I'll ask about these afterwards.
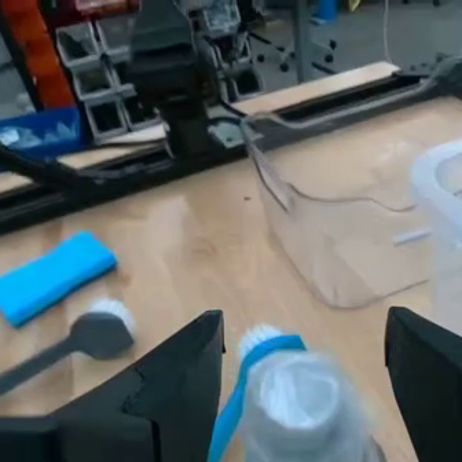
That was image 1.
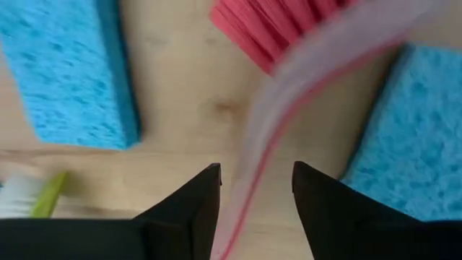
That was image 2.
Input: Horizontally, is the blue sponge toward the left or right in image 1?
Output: left
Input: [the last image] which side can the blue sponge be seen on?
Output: left
